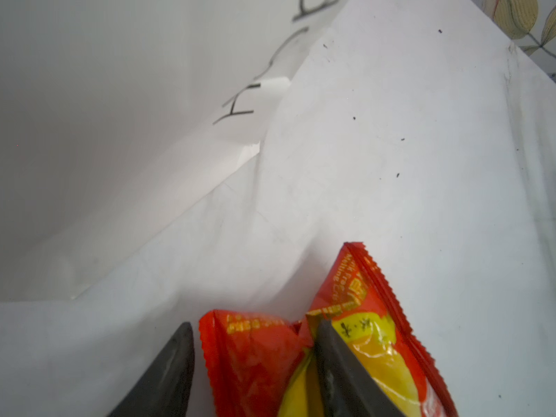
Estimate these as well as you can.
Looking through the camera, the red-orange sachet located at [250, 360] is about 0.081 m away.
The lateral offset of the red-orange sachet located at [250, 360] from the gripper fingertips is 0.002 m to the left.
